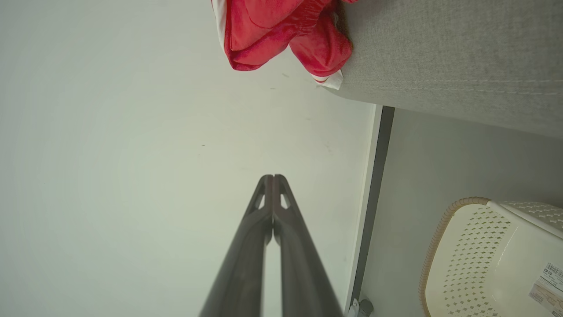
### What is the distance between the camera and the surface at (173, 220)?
Along the camera's viewing axis, the surface at (173, 220) is 71.4 centimetres out.

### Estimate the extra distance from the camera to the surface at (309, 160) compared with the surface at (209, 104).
Taking the surface at (209, 104) as the reference, the surface at (309, 160) is farther away by 11.6 centimetres.

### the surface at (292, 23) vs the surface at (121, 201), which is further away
Ranking the surface at (292, 23) and the surface at (121, 201) by depth, the farther comes out as the surface at (121, 201).

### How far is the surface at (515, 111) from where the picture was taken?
The surface at (515, 111) sits 13.3 centimetres from the camera.

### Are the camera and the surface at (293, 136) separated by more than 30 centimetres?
Yes

